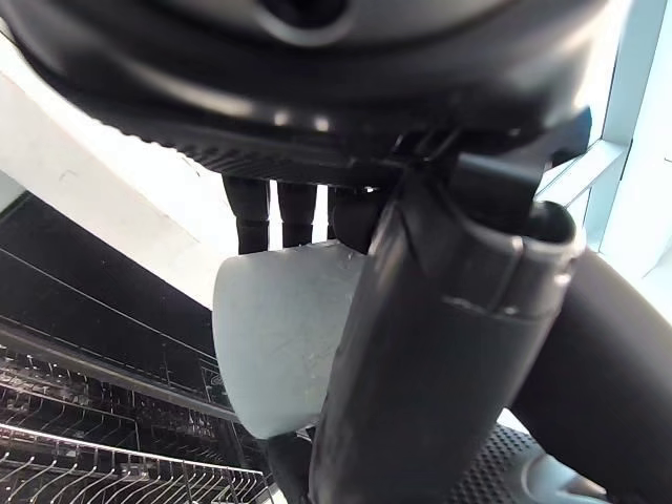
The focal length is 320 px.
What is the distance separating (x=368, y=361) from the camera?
5.8cm

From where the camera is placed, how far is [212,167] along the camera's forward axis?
0.07m

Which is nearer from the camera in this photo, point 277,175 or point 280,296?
point 277,175

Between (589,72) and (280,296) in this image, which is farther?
(280,296)

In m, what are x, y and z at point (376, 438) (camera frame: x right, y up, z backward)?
(0.005, -0.034, -0.062)

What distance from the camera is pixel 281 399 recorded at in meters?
0.10

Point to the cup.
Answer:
(279, 351)

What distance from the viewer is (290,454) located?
0.10m

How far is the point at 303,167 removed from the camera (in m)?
0.06

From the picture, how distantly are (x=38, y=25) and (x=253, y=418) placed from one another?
0.10 meters

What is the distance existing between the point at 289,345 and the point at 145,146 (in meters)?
0.27

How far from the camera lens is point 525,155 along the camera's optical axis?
0.169ft

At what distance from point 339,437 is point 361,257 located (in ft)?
0.18

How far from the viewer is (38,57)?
0.04 m

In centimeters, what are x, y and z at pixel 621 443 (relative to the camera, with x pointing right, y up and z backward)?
(4.9, -3.2, -5.7)

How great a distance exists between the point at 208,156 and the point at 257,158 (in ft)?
0.04

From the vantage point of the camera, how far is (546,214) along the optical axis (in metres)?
0.05
